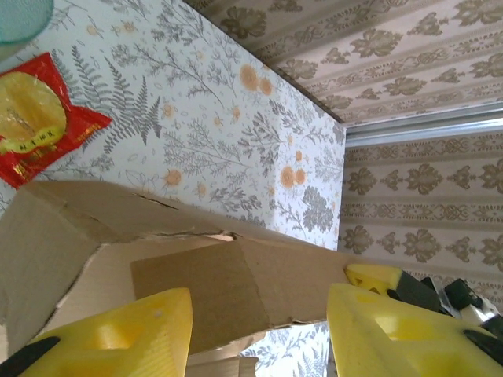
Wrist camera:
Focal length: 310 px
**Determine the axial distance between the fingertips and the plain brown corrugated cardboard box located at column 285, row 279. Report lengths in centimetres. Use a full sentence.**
Along the tool axis, the plain brown corrugated cardboard box located at column 285, row 279 sits beyond the tool tip by 5.3 cm.

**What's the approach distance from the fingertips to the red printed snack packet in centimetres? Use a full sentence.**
To be level with the red printed snack packet, the gripper must still advance 18.0 cm.

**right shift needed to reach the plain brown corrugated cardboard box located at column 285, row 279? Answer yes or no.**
yes

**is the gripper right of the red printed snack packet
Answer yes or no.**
yes

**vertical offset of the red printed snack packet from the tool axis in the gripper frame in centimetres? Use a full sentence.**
The gripper's vertical error to the red printed snack packet, expressed in its own frame, is 0.8 cm up.

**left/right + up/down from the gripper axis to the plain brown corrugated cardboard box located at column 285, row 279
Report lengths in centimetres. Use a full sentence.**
To line the gripper up with the plain brown corrugated cardboard box located at column 285, row 279 in its own frame, it should move 1.4 cm right and 3.9 cm down.

